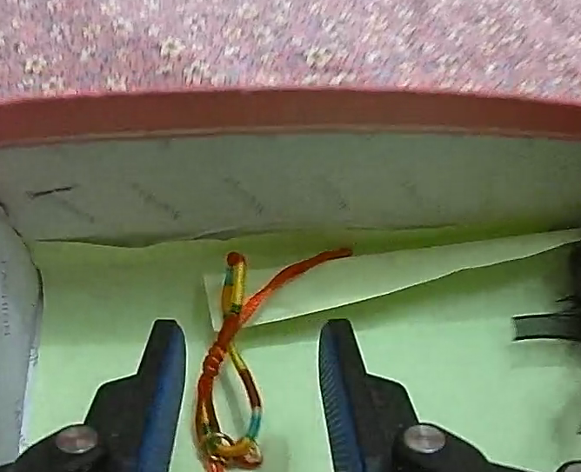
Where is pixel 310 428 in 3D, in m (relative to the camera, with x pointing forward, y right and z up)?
(0.160, 0.007, -0.060)

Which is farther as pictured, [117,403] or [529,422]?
[529,422]

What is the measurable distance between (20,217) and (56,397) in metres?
0.059

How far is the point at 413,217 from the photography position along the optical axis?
17.6 centimetres

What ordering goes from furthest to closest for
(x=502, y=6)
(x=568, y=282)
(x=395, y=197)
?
(x=502, y=6) → (x=568, y=282) → (x=395, y=197)

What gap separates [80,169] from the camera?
0.435ft

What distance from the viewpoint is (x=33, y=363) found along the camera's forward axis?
0.158 m

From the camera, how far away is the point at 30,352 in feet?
0.520

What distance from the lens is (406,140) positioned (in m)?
0.141

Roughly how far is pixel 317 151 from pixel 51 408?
0.373 feet

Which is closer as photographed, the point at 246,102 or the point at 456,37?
the point at 246,102

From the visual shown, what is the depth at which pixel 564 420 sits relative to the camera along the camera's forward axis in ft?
0.552

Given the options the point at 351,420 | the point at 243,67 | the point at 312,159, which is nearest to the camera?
the point at 351,420

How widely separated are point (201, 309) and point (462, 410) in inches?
3.72

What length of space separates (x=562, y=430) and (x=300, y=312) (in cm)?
10.6

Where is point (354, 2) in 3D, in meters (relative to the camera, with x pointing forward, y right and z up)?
(0.273, 0.037, 0.128)

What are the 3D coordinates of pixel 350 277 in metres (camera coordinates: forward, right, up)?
(0.176, 0.020, -0.014)

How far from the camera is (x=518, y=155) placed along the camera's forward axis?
0.151 meters

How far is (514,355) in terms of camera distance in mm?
181

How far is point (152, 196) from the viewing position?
149 mm

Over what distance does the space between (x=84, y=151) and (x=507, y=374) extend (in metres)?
0.157

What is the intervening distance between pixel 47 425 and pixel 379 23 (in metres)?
0.243

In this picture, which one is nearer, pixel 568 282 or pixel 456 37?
pixel 568 282
